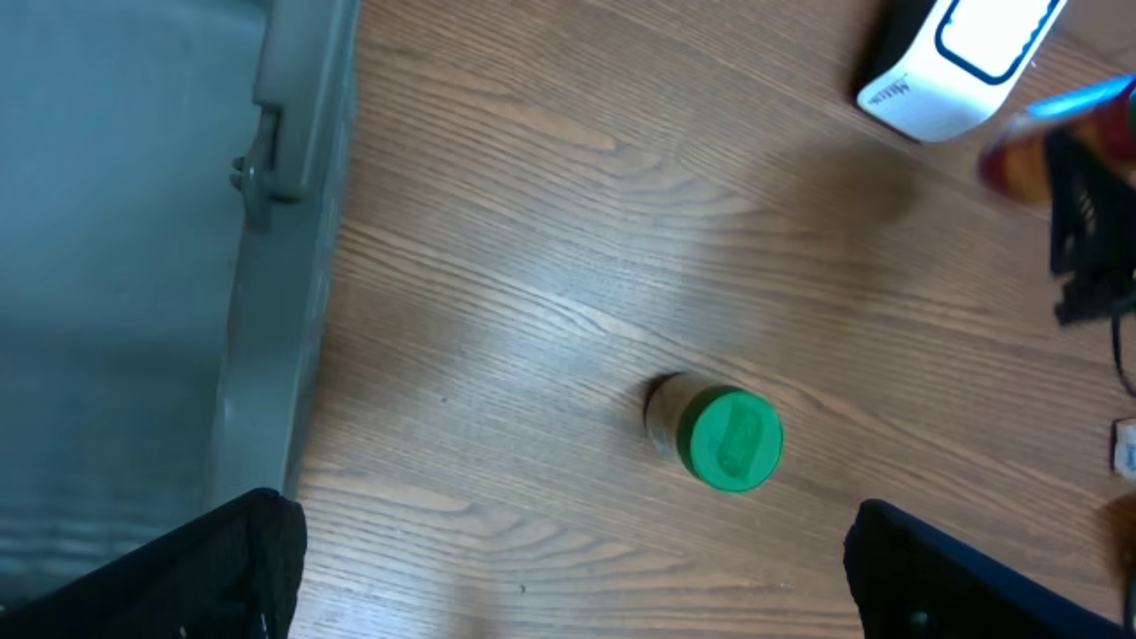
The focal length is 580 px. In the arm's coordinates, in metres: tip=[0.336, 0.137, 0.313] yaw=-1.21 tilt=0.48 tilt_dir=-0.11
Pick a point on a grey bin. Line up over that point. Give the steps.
Grey bin: at (167, 267)
Going straight down, the gripper lands at: (464, 356)
Gap right in the image ≈ -0.184 m
Gap up in the image ≈ 0.058 m
Image right, in the arm's axes = (cos(yaw), sin(yaw)) = (cos(-1.21), sin(-1.21)) = (0.353, -0.936)
Image up, in the arm's axes = (-sin(yaw), cos(yaw)) = (0.936, 0.353)
Move = gap right * image right + gap up * image up = -0.184 * (0.353, -0.936) + 0.058 * (0.936, 0.353) = (-0.011, 0.193) m
Target = tip + move = (0.336, 0.137) + (-0.011, 0.193) = (0.325, 0.330) m
Length of the move = sqrt((-0.011)^2 + 0.193^2) = 0.193 m
Lined up before the move (within 0.02 m)? 0.193 >= 0.02, so no
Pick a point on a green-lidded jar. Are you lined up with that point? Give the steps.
Green-lidded jar: at (712, 423)
Going straight down, the gripper lands at: (464, 356)
Gap right in the image ≈ 0.149 m
Gap up in the image ≈ -0.037 m
Image right, in the arm's axes = (cos(yaw), sin(yaw)) = (cos(-1.21), sin(-1.21)) = (0.353, -0.936)
Image up, in the arm's axes = (-sin(yaw), cos(yaw)) = (0.936, 0.353)
Move = gap right * image right + gap up * image up = 0.149 * (0.353, -0.936) + (-0.037) * (0.936, 0.353) = (0.018, -0.153) m
Target = tip + move = (0.336, 0.137) + (0.018, -0.153) = (0.354, -0.016) m
Length of the move = sqrt(0.018^2 + (-0.153)^2) = 0.154 m
Lined up (within 0.02 m)? 0.154 >= 0.02, so no
